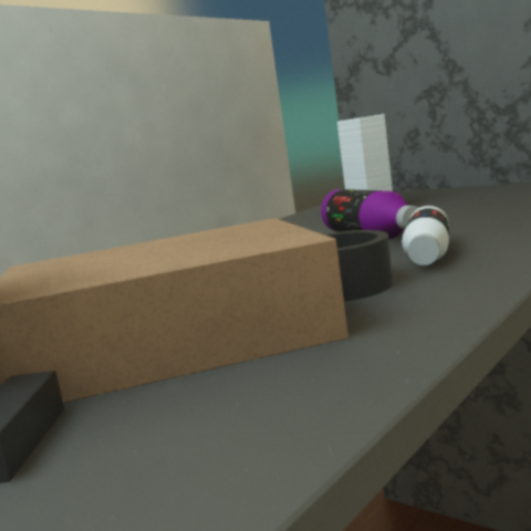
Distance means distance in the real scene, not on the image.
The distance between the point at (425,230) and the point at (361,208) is 18.8 centimeters.
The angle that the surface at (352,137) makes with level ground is 90 deg.
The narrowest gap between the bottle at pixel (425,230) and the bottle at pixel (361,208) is 0.7 centimeters.
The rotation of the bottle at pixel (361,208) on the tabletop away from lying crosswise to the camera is 67 deg.
